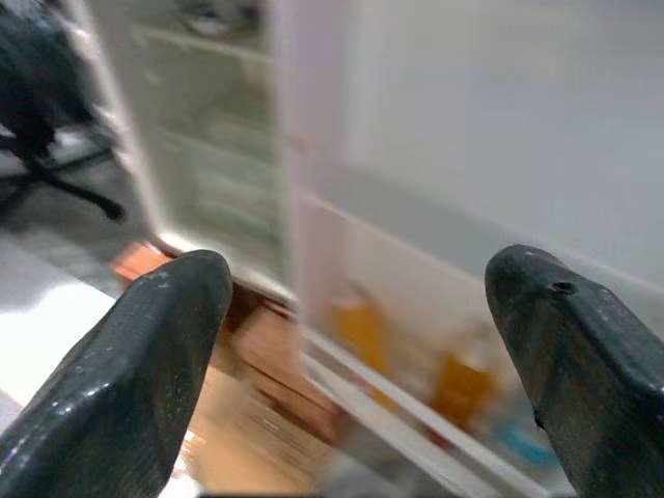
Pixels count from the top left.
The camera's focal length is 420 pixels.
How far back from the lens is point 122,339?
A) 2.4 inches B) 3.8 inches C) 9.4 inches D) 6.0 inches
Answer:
A
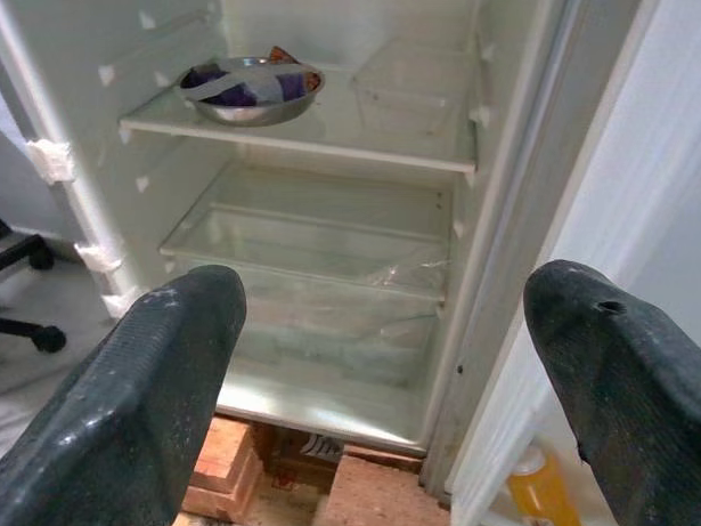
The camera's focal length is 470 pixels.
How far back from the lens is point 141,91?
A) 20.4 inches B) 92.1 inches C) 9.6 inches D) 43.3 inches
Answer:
A
